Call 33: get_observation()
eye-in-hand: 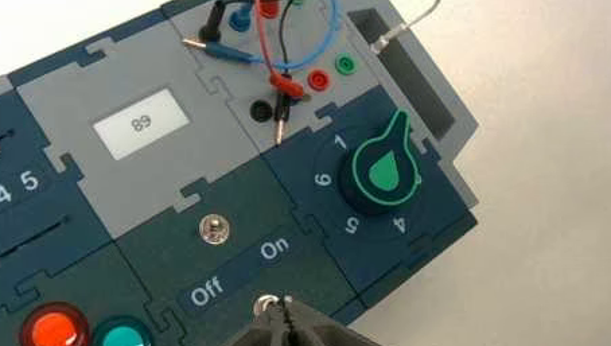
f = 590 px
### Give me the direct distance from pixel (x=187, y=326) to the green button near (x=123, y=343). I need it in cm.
3.6

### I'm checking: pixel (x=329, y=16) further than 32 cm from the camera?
Yes.

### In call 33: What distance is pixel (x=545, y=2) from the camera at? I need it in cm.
61.0

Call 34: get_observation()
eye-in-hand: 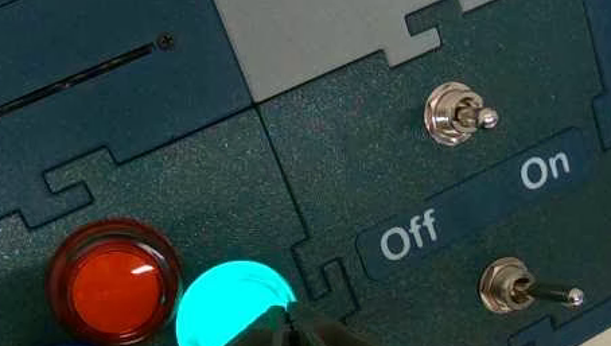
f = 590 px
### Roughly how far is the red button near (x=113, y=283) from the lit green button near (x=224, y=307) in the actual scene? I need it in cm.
2.8

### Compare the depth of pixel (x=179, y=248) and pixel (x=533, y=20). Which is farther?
pixel (x=533, y=20)

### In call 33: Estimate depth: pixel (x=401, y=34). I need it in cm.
41.4

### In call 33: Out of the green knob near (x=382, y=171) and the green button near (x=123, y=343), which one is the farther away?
green knob

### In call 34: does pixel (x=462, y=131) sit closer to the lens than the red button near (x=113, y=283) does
No.

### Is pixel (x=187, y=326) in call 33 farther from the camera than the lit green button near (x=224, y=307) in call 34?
Yes.

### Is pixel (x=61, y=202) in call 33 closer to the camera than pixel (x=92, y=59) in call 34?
No.

